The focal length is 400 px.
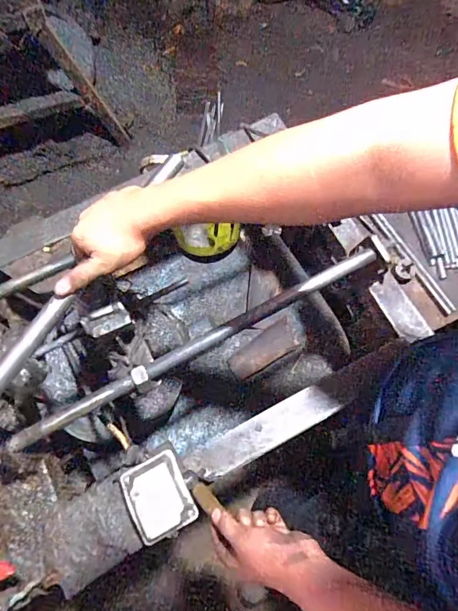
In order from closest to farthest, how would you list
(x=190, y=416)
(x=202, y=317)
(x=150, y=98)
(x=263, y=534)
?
1. (x=263, y=534)
2. (x=190, y=416)
3. (x=202, y=317)
4. (x=150, y=98)

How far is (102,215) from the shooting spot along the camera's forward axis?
398mm

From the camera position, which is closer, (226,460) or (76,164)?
(226,460)

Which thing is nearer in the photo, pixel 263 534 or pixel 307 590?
pixel 307 590

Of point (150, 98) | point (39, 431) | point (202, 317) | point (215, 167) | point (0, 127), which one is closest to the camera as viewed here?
point (215, 167)

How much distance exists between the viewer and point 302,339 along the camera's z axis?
102.3 centimetres

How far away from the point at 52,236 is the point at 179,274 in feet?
1.395

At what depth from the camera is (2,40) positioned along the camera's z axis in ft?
3.189

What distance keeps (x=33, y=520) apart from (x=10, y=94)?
1.176 metres

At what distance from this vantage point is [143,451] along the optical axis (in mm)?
549

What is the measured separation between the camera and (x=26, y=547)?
1.803 feet

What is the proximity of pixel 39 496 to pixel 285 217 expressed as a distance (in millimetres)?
522

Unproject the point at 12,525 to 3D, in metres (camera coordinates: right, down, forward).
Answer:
(-0.297, 0.299, 0.560)

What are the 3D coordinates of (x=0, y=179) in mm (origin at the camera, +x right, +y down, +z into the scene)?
(-859, -472, 1417)

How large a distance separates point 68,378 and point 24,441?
341 mm

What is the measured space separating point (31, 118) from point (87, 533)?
1.253 meters

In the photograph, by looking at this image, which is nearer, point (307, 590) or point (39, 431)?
point (307, 590)

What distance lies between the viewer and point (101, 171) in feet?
4.919

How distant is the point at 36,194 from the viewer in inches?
58.86

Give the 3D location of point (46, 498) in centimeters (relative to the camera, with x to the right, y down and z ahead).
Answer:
(-25.6, 26.7, 57.2)

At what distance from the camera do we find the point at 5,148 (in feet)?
4.381

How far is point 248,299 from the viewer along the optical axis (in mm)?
1062

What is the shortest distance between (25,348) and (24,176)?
1.294 meters
